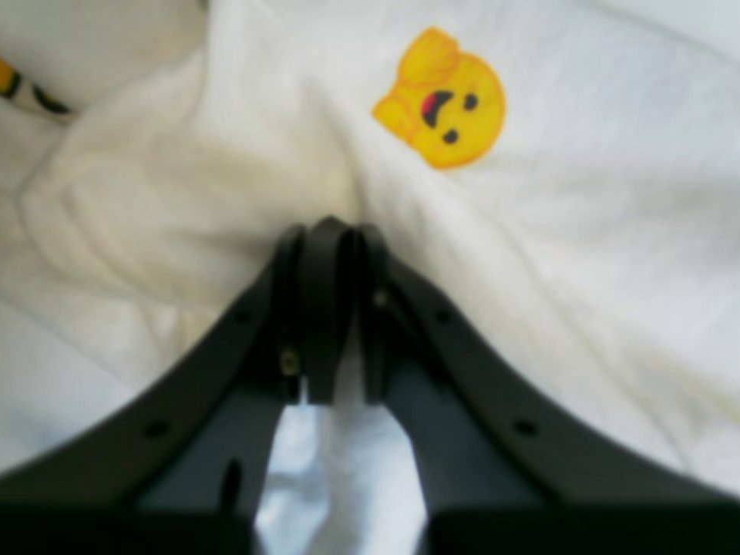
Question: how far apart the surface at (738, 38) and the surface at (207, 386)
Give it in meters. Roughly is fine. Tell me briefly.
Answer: Taking depth into account, the surface at (738, 38) and the surface at (207, 386) are 0.15 m apart.

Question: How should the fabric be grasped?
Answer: Pinch a raised fold gently.

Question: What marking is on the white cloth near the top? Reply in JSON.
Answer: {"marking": "yellow smiley face with hands"}

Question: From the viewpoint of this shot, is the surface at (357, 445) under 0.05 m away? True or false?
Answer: false

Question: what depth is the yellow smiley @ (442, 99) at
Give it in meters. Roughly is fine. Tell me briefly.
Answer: Seen from the camera, the yellow smiley @ (442, 99) lies at a depth of 0.12 m.

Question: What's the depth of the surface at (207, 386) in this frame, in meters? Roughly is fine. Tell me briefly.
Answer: The camera is separated from the surface at (207, 386) by 0.06 m.

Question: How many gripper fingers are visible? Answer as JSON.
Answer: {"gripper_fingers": 2}

